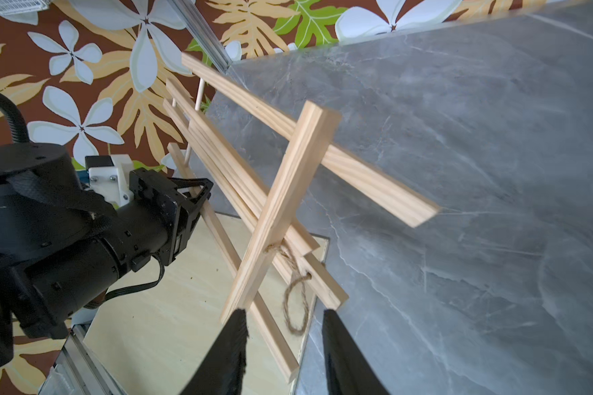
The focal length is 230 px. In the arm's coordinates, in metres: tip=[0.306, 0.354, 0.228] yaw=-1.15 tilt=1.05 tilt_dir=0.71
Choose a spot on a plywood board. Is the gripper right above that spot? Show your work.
Plywood board: at (153, 332)
Going straight down, the gripper lands at: (367, 329)
Error right in the image: about -0.356 m
Error up in the image: about -0.006 m
Image right, in the arm's axes = (cos(yaw), sin(yaw)) = (cos(-1.15), sin(-1.15)) = (0.408, -0.913)
Image up, in the arm's axes = (-sin(yaw), cos(yaw)) = (0.913, 0.408)
Move = error right * image right + error up * image up = -0.356 * (0.408, -0.913) + (-0.006) * (0.913, 0.408) = (-0.151, 0.323) m
New position = tip + move = (0.306, 0.354) + (-0.151, 0.323) = (0.155, 0.677) m
Distance to move = sqrt((-0.151)^2 + 0.323^2) = 0.357 m
Lined up (within 0.02 m)? 0.357 >= 0.02, so no
